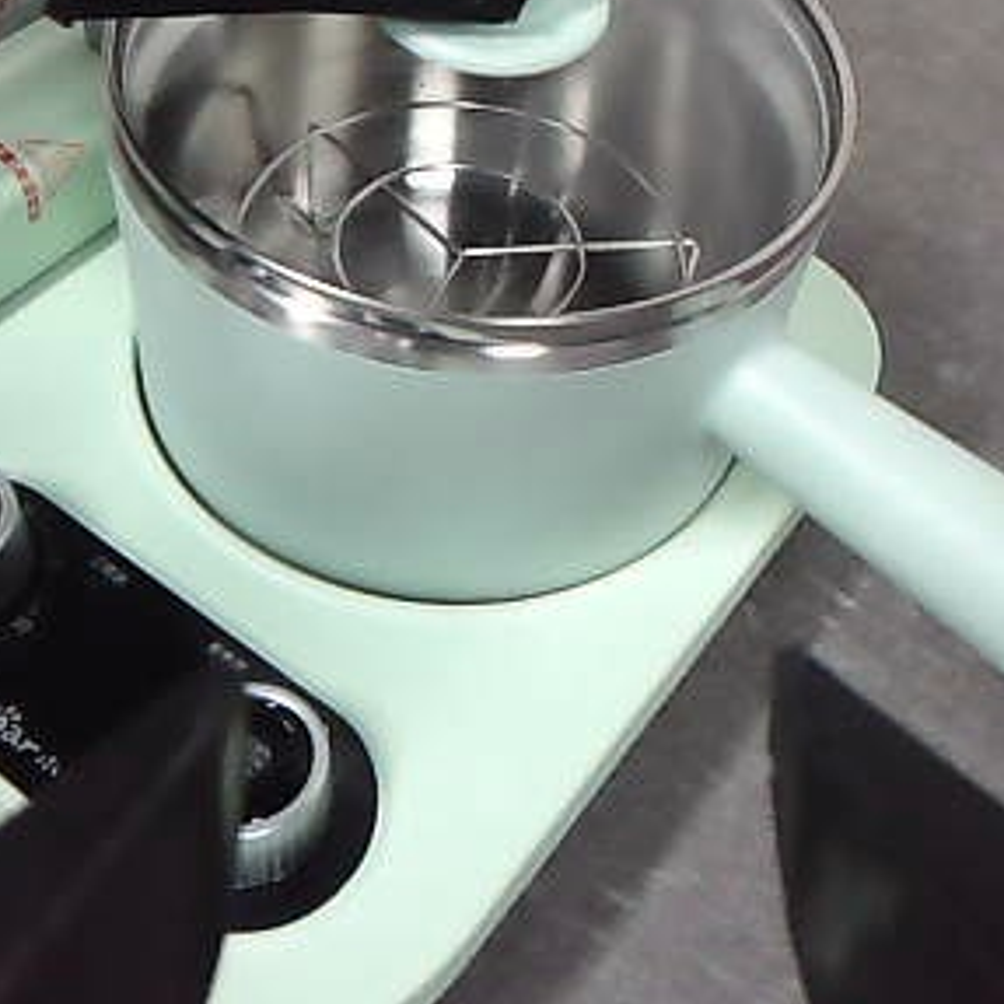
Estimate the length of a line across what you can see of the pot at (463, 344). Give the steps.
Actual size ~ 14.2 cm
Edges: (241, 534), (824, 221)
Size in the image = sqrt((824 - 241)**2 + (534 - 221)**2) = 662 px
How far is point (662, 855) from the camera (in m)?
0.366
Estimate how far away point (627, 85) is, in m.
0.364
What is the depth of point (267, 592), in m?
0.341
